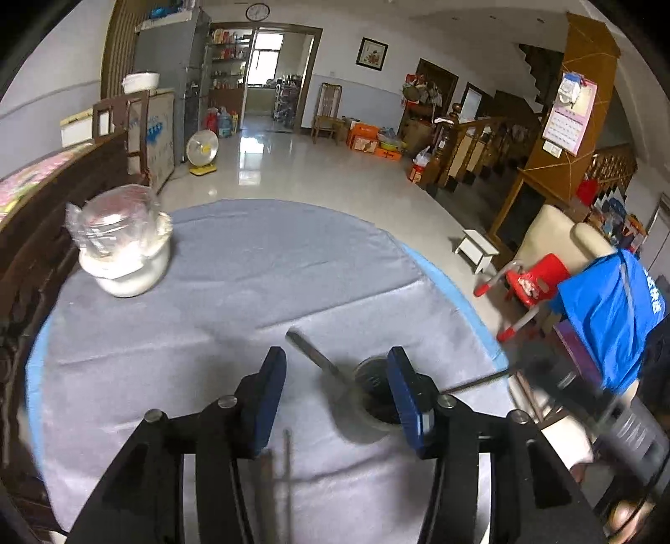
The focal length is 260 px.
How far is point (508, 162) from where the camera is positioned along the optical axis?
250.0 centimetres

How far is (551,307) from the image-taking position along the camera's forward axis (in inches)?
38.46

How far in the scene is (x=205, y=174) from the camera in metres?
2.017

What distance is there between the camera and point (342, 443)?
263 millimetres

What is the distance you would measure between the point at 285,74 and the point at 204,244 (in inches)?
172.68

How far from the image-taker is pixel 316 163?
2.700 metres

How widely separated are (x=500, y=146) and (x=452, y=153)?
2.653 feet

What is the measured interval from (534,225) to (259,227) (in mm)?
1702

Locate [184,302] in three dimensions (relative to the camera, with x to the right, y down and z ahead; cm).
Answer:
(-23.1, 2.3, 35.1)

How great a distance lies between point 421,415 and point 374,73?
15.379 feet

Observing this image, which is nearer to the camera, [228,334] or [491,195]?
[228,334]

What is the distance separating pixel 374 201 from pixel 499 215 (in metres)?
1.125

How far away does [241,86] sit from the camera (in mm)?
2801

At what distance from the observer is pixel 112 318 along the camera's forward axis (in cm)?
29.1

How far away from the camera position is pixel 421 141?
3.621 metres

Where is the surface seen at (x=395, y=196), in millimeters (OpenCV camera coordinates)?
(631, -924, 2433)

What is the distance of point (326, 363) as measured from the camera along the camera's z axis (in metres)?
0.339

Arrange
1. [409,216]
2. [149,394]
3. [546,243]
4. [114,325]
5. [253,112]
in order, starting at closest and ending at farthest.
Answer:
1. [149,394]
2. [114,325]
3. [546,243]
4. [409,216]
5. [253,112]

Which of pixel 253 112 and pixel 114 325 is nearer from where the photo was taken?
pixel 114 325

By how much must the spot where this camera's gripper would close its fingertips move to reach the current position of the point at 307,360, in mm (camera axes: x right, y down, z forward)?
(-34, 64, 205)

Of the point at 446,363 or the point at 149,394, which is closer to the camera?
the point at 149,394

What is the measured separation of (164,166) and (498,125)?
359.0 cm

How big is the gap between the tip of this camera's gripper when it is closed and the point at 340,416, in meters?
0.200

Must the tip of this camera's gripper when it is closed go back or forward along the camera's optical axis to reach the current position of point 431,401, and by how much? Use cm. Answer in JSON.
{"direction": "back", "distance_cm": 4.9}

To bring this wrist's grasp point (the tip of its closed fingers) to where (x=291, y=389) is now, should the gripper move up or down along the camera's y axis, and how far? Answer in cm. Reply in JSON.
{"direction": "down", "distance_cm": 9.2}

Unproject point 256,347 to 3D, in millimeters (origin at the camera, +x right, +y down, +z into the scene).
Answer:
(-105, 82, 331)

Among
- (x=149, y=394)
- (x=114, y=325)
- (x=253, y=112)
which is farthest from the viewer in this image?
(x=253, y=112)
